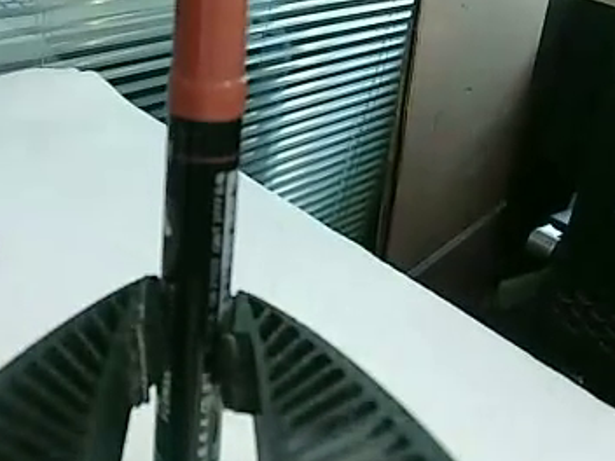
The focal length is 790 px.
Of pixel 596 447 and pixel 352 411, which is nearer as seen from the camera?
pixel 352 411

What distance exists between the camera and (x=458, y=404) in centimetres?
50.6

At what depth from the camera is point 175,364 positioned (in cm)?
13.2

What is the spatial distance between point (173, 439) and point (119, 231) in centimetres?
45.7

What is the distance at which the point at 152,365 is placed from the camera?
12.7cm

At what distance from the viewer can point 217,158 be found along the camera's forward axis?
0.405 ft

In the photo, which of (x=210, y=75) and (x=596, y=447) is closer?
(x=210, y=75)

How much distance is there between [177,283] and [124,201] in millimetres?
498

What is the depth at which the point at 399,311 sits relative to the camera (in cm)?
57.1

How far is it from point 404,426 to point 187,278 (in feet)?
0.147

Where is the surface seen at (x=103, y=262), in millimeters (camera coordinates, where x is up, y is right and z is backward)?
(-23, -142, -543)

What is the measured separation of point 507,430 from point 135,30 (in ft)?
2.042

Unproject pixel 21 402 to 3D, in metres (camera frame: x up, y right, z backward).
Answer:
(-0.022, -0.037, -0.101)

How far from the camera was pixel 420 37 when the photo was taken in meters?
1.207

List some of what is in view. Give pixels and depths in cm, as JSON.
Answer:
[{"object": "marker", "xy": [194, 159], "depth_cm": 12.3}]

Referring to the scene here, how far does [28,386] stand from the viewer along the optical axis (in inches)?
4.10

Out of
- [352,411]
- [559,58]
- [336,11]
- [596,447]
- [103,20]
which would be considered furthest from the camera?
[559,58]

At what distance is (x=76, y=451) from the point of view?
0.309 ft
